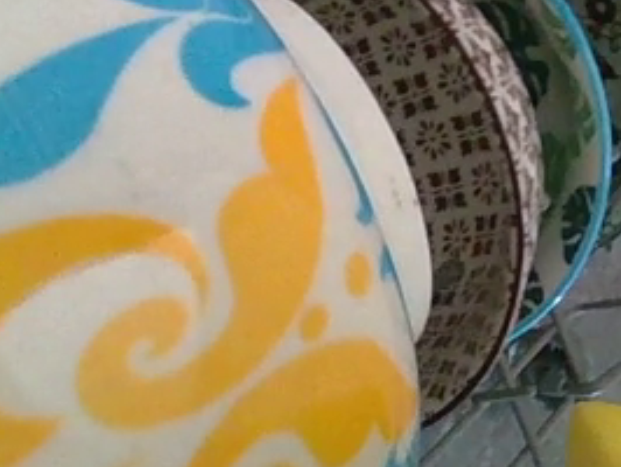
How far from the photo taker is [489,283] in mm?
155

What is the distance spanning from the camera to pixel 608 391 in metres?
0.43

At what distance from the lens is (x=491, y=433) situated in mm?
366

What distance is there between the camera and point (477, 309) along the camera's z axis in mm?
157

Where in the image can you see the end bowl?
(52, 253)

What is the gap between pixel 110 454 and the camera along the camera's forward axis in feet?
0.20

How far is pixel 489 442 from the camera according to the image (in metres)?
0.36

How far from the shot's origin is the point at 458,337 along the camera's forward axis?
0.524 feet
